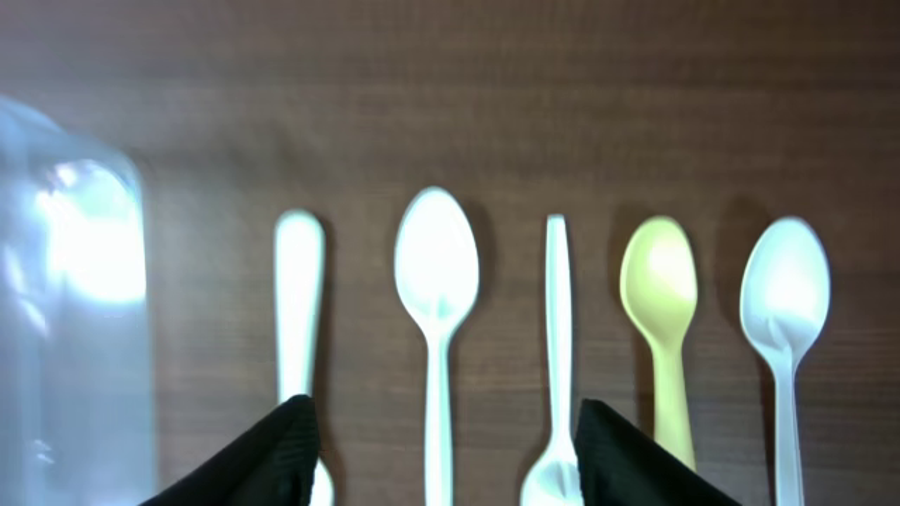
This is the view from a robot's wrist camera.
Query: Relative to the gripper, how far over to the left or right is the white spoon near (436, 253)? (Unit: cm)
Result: 0.5 cm left
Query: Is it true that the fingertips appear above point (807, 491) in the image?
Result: Yes
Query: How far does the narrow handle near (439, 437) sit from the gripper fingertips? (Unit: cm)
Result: About 12.9 cm
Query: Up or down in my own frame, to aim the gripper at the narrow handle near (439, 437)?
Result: Down
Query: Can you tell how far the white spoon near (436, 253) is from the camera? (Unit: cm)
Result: About 21.2 cm
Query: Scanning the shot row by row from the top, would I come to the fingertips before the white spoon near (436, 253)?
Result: No
